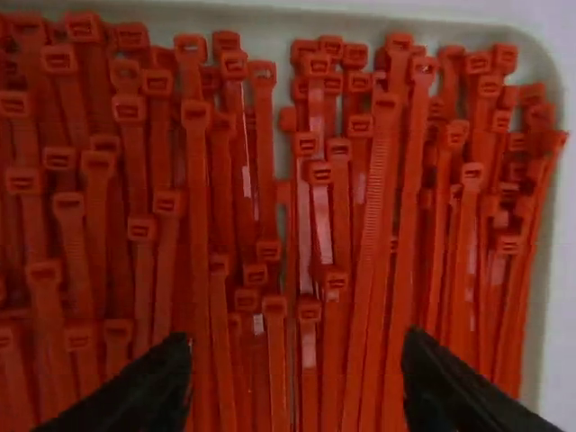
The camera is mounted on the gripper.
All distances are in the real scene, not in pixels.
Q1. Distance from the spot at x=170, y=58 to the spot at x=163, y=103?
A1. 1.5 cm

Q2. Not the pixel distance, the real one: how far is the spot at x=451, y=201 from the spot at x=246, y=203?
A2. 7.8 cm

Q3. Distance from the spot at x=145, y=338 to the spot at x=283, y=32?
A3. 11.8 cm

